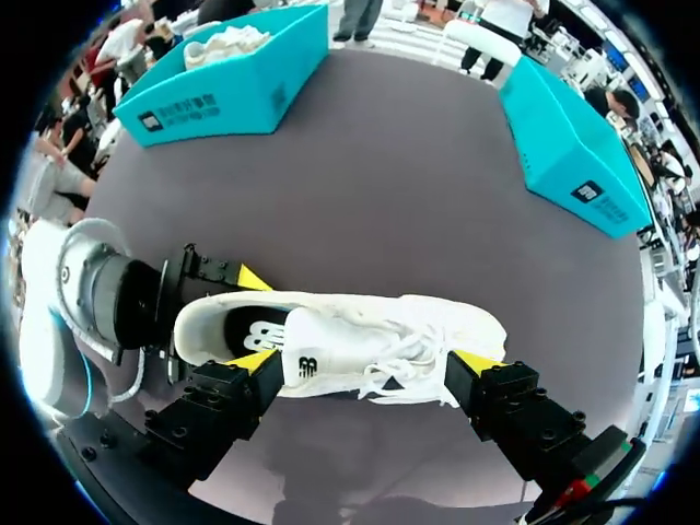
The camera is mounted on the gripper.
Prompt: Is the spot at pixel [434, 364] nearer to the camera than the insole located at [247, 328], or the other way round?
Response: It looks like the spot at pixel [434, 364] is nearer.

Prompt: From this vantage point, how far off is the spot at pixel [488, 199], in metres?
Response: It's about 0.28 metres away.

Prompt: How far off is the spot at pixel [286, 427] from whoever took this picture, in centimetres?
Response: 20 centimetres.

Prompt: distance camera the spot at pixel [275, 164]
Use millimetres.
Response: About 269 millimetres from the camera.

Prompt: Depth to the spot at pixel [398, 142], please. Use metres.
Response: It's about 0.29 metres away.

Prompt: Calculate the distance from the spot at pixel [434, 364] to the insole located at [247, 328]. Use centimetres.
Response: Around 16 centimetres.

